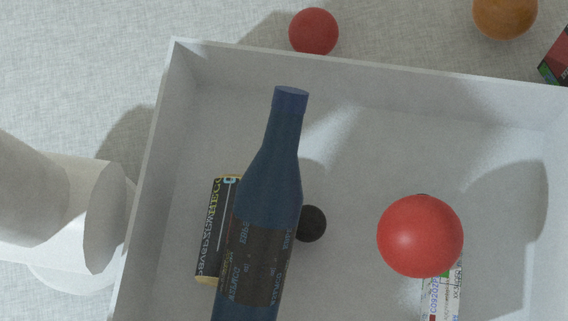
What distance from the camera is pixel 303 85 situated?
0.77m

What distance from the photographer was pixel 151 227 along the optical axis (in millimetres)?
725

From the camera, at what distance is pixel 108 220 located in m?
0.67

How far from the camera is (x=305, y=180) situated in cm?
78.7

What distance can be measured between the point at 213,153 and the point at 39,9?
286mm

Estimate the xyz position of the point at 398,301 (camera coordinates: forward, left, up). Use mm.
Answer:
(746, -119, -146)

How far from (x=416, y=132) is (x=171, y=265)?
11.99 inches

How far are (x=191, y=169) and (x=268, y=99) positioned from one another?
11.7cm

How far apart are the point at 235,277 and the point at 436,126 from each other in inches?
11.86

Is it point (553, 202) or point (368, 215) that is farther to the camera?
point (368, 215)

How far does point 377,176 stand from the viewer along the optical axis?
30.82 inches

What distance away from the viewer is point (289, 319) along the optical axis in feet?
2.46

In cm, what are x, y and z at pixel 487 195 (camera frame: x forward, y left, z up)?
(76.9, -21.7, -3.8)

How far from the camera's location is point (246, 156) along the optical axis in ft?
2.62

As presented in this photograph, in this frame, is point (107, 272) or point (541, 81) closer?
point (107, 272)

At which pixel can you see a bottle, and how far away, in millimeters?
[264, 219], 612 millimeters

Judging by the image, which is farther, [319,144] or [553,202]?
[319,144]

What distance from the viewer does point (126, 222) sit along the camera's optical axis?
0.76 meters

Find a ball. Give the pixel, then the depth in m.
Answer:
[311, 224], 0.735 m
